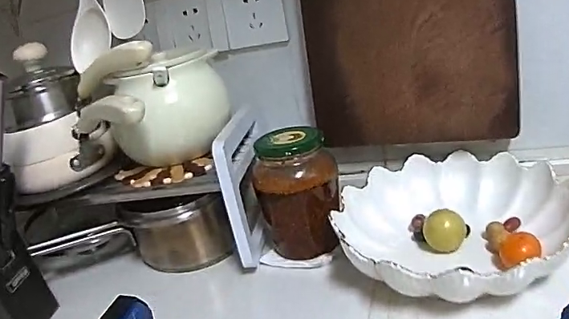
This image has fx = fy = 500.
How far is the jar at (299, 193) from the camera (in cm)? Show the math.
Actual size ≈ 9.6 cm
Endpoints: (255, 193), (338, 193)
Size in the image = 338 − 255 = 83 px
Depth = focal length × actual size ÷ size in the image = 500 × 9.6 ÷ 83 = 57.8 cm
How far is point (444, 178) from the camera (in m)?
0.657
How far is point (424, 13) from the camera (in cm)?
58.4
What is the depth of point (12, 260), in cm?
47.3
